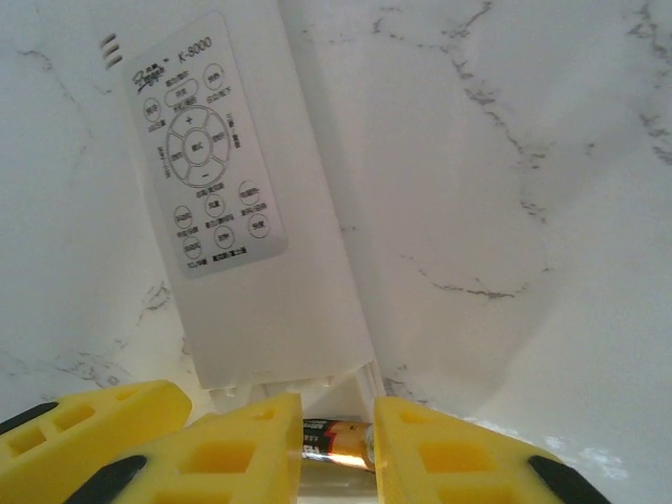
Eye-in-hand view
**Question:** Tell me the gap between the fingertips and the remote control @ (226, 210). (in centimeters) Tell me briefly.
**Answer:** From the fingertips, the distance to the remote control @ (226, 210) comes to 5.7 cm.

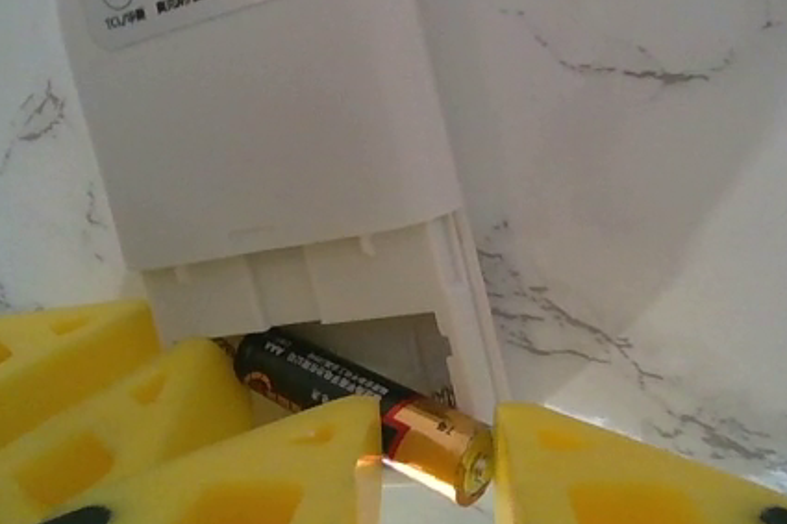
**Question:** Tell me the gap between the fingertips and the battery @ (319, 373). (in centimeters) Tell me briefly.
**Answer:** From the fingertips, the distance to the battery @ (319, 373) comes to 2.1 cm.

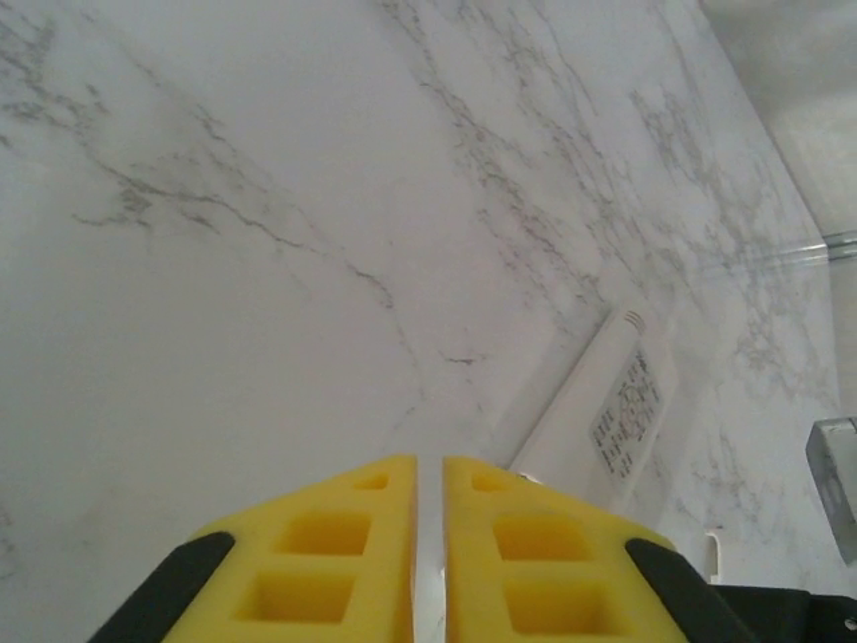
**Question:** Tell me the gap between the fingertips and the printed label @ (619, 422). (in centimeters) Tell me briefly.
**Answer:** From the fingertips, the distance to the printed label @ (619, 422) comes to 15.8 cm.

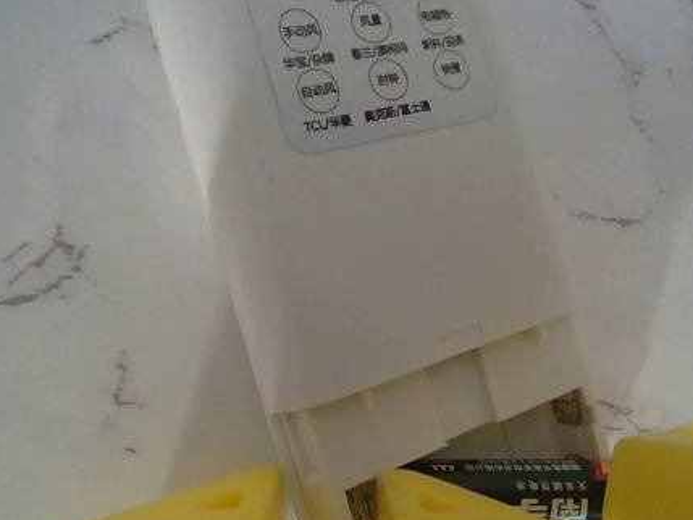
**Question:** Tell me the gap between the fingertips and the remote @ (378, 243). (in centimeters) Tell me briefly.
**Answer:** From the fingertips, the distance to the remote @ (378, 243) comes to 3.9 cm.

